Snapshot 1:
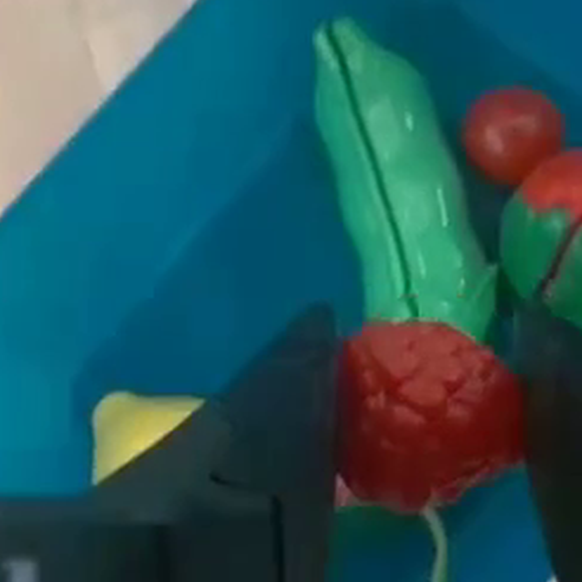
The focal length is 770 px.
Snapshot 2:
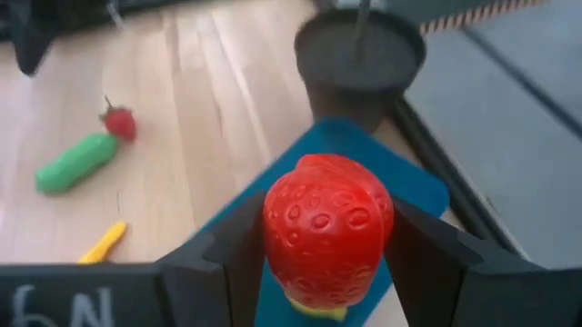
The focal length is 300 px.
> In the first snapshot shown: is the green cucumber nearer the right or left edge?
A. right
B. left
A.
